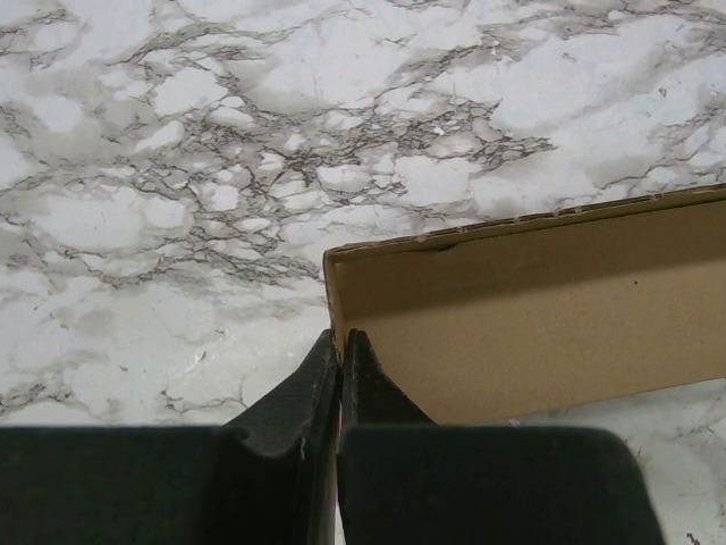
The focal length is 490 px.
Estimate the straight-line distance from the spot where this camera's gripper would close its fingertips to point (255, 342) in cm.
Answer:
20.7

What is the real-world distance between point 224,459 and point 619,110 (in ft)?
1.422

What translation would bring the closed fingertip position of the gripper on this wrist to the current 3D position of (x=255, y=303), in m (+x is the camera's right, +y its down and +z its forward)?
(-0.071, 0.002, 0.200)

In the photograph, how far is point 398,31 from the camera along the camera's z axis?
40.5 cm

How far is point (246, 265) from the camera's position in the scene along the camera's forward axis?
0.356 metres

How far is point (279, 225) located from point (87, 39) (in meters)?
0.232

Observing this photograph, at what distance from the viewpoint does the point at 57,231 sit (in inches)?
14.32

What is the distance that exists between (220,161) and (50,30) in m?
0.192

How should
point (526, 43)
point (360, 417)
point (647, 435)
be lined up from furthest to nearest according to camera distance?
point (526, 43) → point (647, 435) → point (360, 417)

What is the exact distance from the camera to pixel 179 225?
0.364 metres

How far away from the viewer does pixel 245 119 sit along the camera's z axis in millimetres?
385

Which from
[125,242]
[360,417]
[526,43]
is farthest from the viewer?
[526,43]

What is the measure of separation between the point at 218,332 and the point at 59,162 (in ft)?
0.606

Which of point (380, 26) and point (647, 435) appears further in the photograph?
point (380, 26)

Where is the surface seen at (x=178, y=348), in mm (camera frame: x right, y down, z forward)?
(-128, 52, 342)

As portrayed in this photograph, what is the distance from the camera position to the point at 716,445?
0.321 m

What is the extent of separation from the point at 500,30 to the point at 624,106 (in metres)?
0.117

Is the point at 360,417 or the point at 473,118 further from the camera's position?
the point at 473,118

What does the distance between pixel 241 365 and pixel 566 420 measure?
8.86 inches

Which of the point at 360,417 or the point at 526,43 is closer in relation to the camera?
the point at 360,417

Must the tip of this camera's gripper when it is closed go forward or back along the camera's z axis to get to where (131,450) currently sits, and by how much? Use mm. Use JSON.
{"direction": "back", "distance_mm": 116}

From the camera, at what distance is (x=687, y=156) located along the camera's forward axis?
375mm

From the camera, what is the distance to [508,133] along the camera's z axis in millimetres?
380

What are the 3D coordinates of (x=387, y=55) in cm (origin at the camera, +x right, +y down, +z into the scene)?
(2.0, -17.6, 39.9)

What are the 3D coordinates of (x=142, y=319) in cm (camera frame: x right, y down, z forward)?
(-15.5, 3.3, 34.7)

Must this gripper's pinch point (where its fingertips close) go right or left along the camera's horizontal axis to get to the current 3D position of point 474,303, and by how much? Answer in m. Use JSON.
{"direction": "right", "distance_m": 0.044}

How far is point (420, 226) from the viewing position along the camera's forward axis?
0.362 meters
